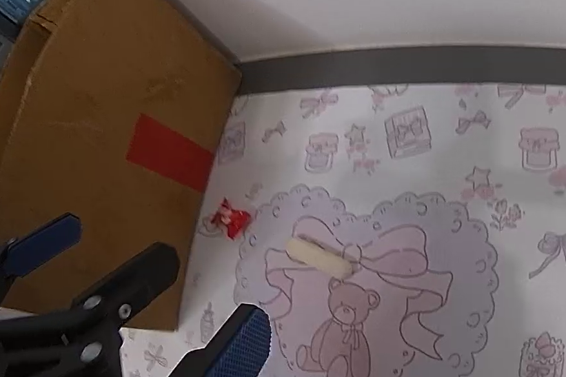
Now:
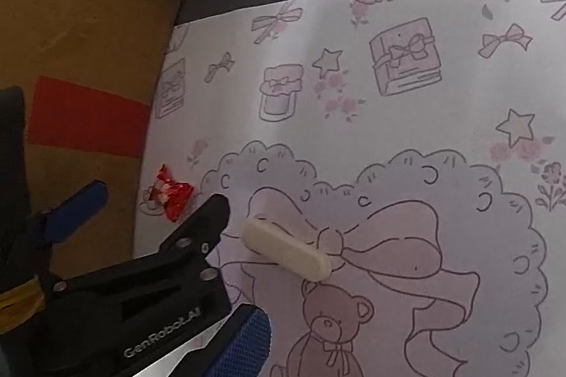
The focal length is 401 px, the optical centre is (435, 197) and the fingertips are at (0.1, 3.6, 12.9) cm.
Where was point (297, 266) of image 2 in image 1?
[328, 269]
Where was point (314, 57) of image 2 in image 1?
[346, 130]
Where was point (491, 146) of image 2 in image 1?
[461, 190]
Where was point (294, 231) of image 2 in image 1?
[326, 246]
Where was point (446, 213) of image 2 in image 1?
[431, 233]
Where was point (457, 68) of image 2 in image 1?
[442, 141]
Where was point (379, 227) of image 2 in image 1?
[386, 243]
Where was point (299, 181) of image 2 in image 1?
[332, 212]
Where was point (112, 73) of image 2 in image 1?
[191, 123]
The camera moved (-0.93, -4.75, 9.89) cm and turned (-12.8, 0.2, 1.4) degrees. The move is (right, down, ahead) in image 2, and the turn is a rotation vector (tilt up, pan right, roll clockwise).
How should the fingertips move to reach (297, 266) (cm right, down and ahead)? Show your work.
Match in image 1: (328, 269)
Lens distortion: small
Corrected for the turn = (328, 269) rotated by (12.8, -0.2, -1.4) degrees = (329, 181)
Disparity in y = 181 − 266 = -85 px
Pixels from centre = 181 − 197 = -16 px
Depth = (focal length × move down − pixels from centre × move ahead) ÷ disparity = (401 × (-4.75) − (-16) × 9.89) ÷ (-85) = (-1904.75 − (-158.24)) ÷ (-85) = -1746.51 ÷ (-85) = 20.5 cm
Right of the camera ≈ -7.5 cm
Down from the camera ≈ 3.7 cm
From the fingertips = (right, down, depth) − fingertips = (-7.5, 3.7, 20.5) − (0.1, 3.6, 12.9) = (-7.6, 0.1, 7.6) cm
Between the fingers? no
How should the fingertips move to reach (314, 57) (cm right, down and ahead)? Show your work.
Match in image 1: (346, 130)
Lens distortion: too large to triangulate
Depth by eye ≈ 21.8 cm
Right of the camera ≈ -7.1 cm
Down from the camera ≈ -8.3 cm
From the fingertips = (right, down, depth) − fingertips = (-7.1, -8.3, 21.8) − (0.1, 3.6, 12.9) = (-7.2, -11.9, 8.9) cm
Between the fingers? no
